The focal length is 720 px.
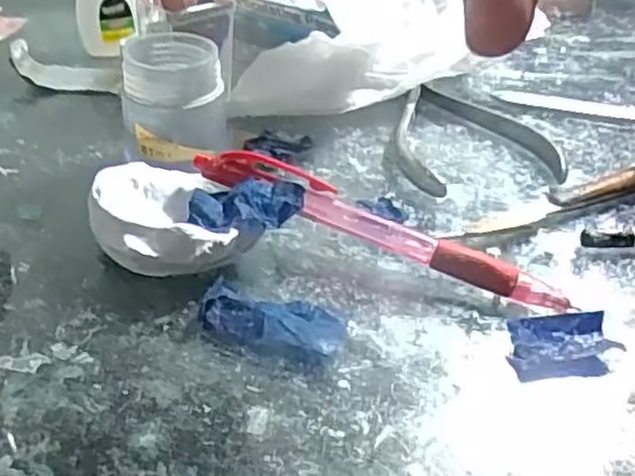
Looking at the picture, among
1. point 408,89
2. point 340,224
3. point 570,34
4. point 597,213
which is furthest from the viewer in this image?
point 570,34

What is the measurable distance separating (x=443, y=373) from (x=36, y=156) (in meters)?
0.19

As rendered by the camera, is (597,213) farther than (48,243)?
Yes

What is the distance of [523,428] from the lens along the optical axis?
0.655 ft

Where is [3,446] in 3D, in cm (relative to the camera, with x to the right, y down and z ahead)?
(-8.3, 5.5, 18.7)

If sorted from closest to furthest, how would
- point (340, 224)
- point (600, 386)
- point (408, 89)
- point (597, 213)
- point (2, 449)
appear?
point (2, 449), point (600, 386), point (340, 224), point (597, 213), point (408, 89)

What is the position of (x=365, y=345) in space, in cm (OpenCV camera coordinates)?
(1.5, 3.3, 22.2)

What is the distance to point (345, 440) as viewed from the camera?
0.19 meters

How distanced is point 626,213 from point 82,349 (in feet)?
0.69

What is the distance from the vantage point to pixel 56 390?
202 mm

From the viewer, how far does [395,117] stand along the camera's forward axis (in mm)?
333

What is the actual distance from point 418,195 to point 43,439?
0.17 metres

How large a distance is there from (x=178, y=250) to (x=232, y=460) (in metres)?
0.07

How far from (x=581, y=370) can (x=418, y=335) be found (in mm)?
49

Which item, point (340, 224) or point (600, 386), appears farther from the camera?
point (340, 224)

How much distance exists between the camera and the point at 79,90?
34.9 centimetres

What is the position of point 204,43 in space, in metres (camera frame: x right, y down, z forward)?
(-0.045, -0.077, 0.283)

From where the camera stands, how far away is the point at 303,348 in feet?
0.71

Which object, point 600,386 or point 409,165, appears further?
point 409,165

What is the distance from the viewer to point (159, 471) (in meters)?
0.18

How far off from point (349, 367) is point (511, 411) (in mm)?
47

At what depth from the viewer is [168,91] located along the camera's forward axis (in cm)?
26.2

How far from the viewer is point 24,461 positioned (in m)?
0.18
